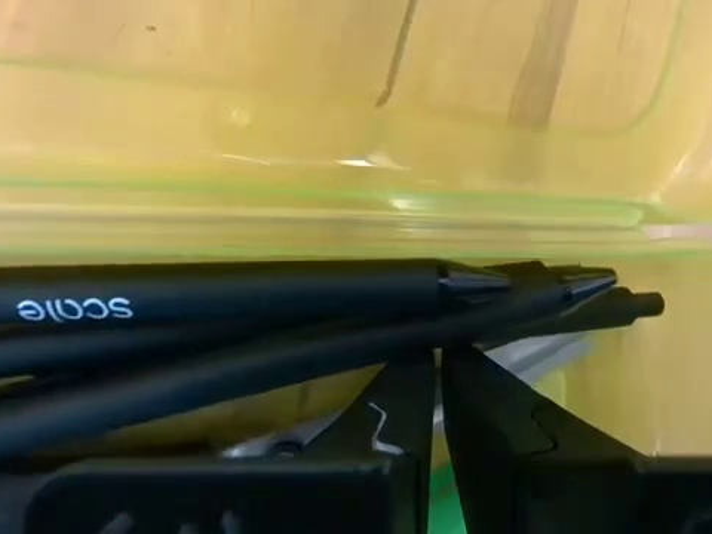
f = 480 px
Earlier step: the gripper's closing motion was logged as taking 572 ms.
Operator: What depth does the camera see the spot at pixel [55, 149] at? Report lengths in cm. Number only.
Robot: 11.3
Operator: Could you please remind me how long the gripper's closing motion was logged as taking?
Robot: The gripper's closing motion was logged as taking 572 ms.
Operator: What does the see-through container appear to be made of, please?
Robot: Clear plastic
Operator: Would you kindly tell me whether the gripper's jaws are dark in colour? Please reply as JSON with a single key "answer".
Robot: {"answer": "yes"}
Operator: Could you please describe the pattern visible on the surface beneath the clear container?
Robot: It has a light wood-grain look with some darker brown streaks.
